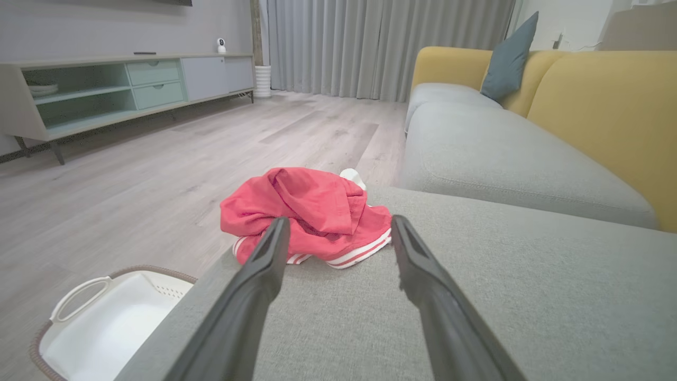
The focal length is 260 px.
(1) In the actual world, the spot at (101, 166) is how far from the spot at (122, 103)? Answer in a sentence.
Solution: In the real scene, the spot at (101, 166) and the spot at (122, 103) are separated by 23.1 inches, point to point.
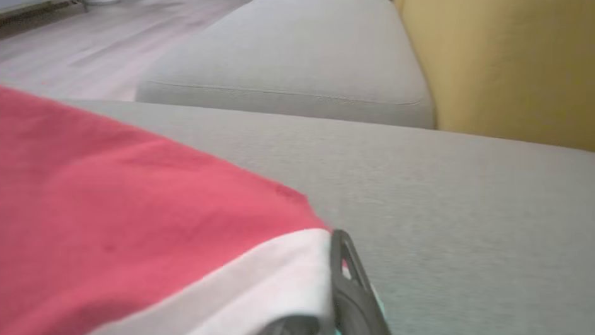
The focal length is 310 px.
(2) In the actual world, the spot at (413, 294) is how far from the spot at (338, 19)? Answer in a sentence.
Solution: In the real scene, the spot at (413, 294) and the spot at (338, 19) are separated by 33.7 inches, point to point.
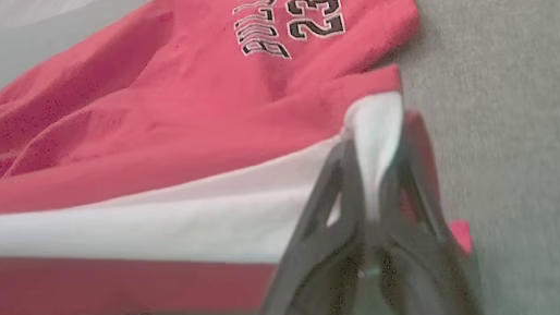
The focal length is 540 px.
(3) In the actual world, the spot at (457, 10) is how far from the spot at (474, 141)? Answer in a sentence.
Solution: In the real scene, the spot at (457, 10) and the spot at (474, 141) are separated by 3.5 inches, point to point.
